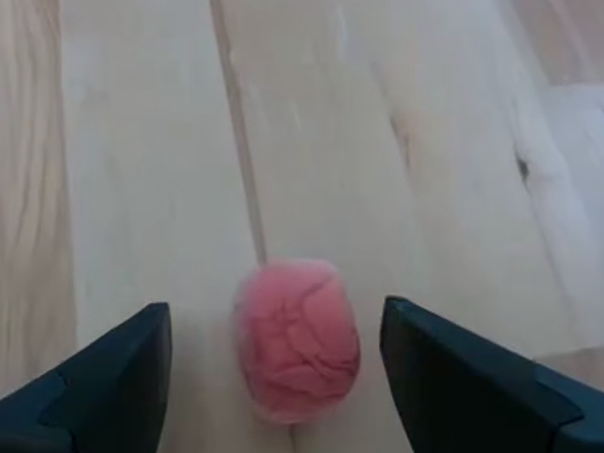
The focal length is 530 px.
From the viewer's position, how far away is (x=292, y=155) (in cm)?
14.1

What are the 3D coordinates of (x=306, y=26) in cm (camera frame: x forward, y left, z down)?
(15.8, -0.1, -5.9)

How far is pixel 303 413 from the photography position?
3.93 inches

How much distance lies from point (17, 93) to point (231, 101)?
5.8 centimetres

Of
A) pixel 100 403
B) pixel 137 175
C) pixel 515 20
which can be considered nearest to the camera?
pixel 100 403

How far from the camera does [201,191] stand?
131 mm

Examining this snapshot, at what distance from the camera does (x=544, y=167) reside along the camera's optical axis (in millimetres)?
155

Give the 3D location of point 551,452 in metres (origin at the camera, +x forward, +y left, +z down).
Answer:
(0.062, -0.027, 0.025)

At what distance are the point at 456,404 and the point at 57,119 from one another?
0.114 m

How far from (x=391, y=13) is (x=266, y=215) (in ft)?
0.260

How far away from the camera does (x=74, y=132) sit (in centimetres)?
13.0

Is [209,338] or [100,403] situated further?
[209,338]

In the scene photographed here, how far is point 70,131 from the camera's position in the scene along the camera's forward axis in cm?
13.0

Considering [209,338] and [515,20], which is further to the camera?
[515,20]

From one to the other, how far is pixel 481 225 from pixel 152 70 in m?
0.097

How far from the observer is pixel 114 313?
116mm

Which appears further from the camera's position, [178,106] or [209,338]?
[178,106]

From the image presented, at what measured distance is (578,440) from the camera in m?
0.059

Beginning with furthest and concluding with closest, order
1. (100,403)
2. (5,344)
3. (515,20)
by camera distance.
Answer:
(515,20)
(5,344)
(100,403)

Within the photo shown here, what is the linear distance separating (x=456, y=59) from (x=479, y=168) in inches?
1.44

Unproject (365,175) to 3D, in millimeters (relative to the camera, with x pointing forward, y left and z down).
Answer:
(143, -16, -13)

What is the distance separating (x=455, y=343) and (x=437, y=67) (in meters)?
0.100

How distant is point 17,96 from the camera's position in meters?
0.131
